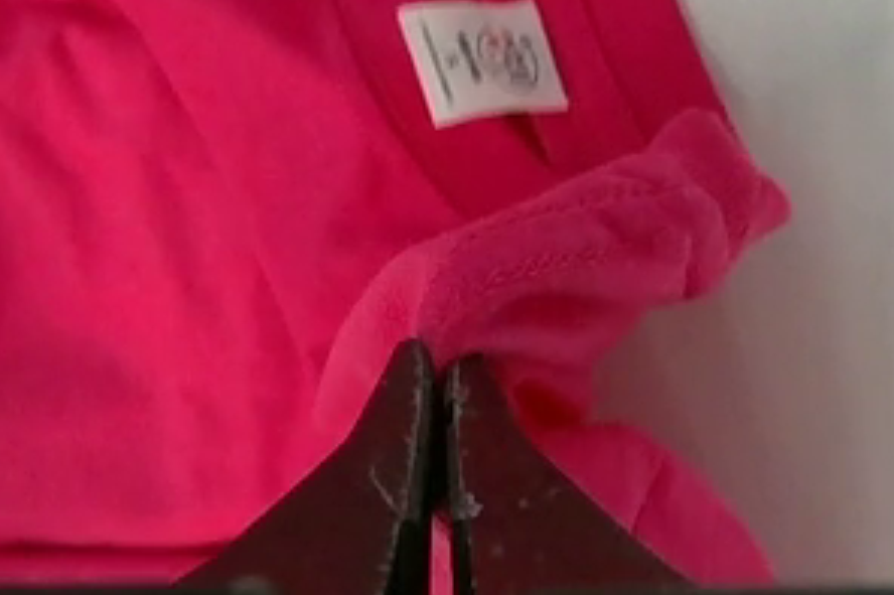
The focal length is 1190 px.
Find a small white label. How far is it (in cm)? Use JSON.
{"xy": [481, 58], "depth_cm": 25.1}
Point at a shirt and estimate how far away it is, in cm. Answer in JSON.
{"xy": [7, 143], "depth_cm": 30.6}
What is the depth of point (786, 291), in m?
0.232
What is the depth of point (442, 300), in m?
0.146
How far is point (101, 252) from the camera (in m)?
0.297
